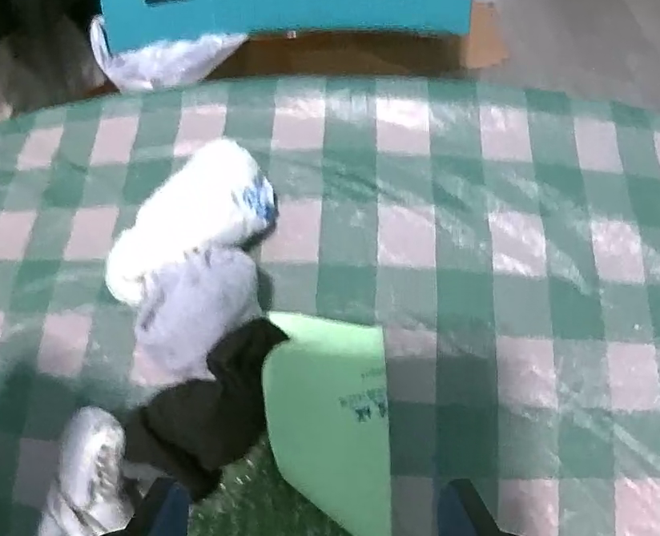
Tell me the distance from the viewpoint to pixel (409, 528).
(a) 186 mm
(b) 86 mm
a
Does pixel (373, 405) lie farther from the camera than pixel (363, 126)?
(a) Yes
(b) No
b
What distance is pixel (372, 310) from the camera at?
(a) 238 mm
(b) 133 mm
a
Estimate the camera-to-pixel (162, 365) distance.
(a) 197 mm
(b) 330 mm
a
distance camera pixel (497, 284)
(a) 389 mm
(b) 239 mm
b
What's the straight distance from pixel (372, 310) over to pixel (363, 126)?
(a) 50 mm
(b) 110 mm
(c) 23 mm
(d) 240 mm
b
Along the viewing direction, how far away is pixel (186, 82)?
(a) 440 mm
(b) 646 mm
a
